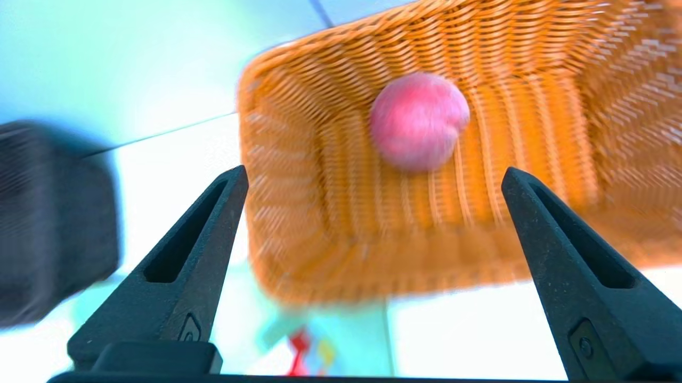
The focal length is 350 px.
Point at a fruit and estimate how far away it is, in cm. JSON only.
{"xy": [419, 122], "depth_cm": 24.1}
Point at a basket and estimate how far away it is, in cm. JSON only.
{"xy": [299, 212], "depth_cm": 30.2}
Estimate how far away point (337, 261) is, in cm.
27.8
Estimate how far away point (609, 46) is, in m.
0.23
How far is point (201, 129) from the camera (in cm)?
41.0
